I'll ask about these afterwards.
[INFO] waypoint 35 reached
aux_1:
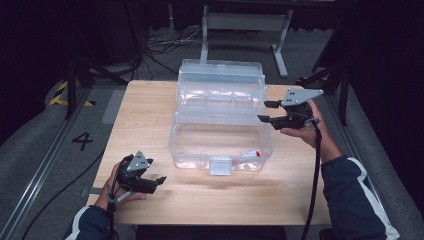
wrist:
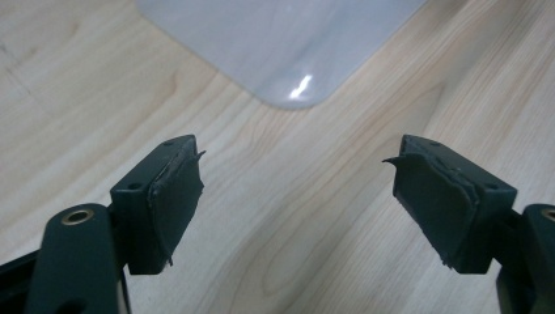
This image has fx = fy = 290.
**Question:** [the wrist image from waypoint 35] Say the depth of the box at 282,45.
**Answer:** around 7.4 inches

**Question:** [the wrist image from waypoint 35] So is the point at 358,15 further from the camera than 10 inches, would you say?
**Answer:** no

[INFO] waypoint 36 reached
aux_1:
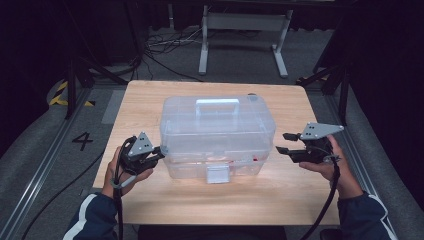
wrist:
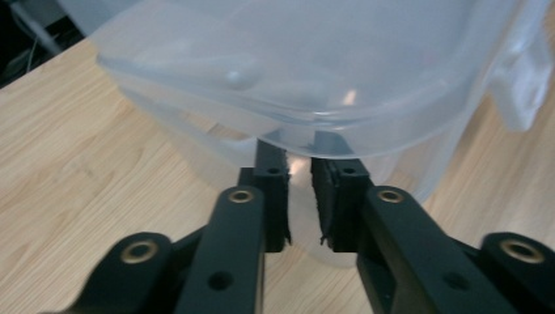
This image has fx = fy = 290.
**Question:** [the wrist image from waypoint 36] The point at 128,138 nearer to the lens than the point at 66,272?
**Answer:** no

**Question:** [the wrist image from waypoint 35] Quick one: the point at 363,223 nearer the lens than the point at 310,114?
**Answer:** yes

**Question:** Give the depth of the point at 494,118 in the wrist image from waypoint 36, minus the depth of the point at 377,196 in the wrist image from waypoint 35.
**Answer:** 3.9 inches

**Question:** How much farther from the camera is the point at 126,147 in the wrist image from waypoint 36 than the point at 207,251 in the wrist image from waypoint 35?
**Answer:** 5.7 inches

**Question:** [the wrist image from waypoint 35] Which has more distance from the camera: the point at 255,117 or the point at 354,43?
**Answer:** the point at 354,43

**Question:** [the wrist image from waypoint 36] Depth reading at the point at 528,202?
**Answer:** around 7.7 inches

